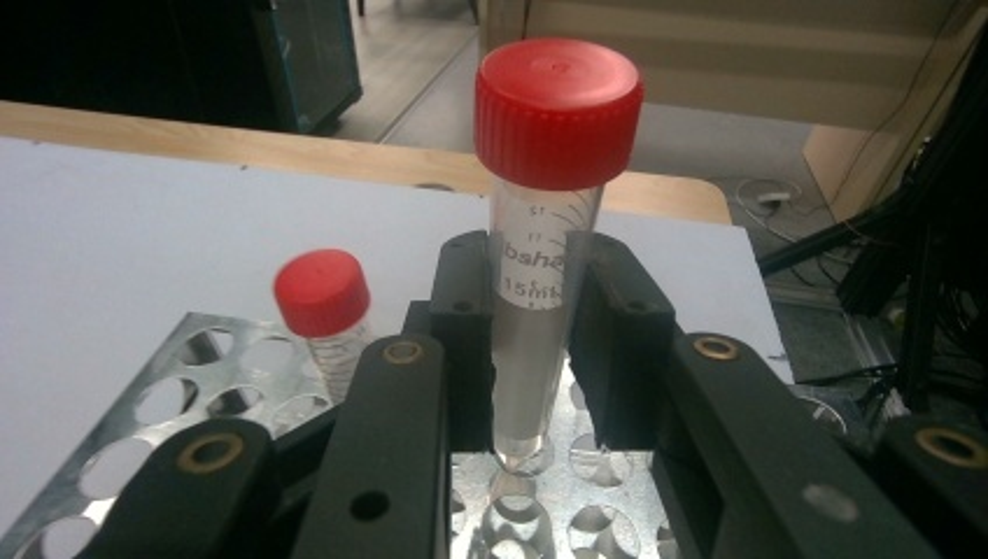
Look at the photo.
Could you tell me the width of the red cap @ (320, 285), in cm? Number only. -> 1.9
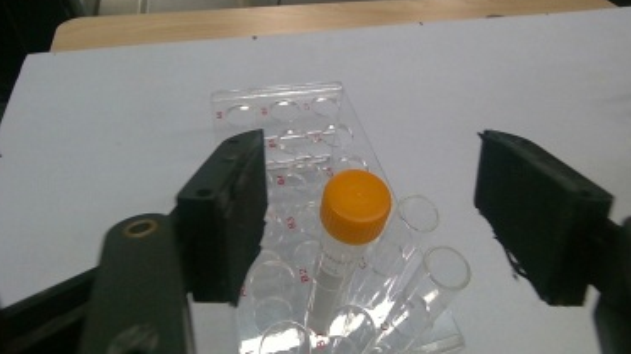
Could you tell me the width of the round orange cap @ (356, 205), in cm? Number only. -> 1.9
